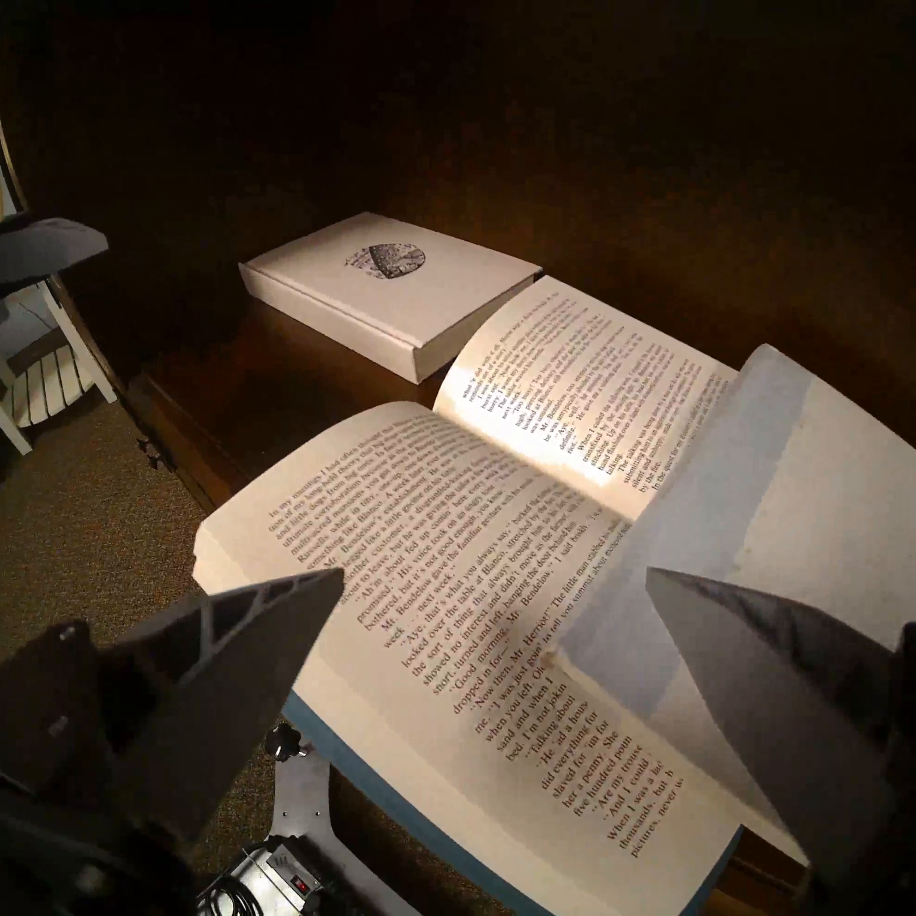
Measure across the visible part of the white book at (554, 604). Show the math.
True size ≈ 24.1 cm
Endpoints: (413, 403), (728, 853)
Size in the image = √((728 − 413)² + (853 − 403)²) = 549 px
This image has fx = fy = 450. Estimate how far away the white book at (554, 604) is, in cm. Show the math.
Depth = focal length × true size / size in the image = 450 × 24.1 / 549 = 19.8 cm
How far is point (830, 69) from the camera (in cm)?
17.6
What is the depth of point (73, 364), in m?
1.452
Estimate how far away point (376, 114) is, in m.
0.386
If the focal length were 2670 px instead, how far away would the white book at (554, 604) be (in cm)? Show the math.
Depth = focal length × true size / size in the image = 2670 × 24.1 / 549 = 117.2 cm
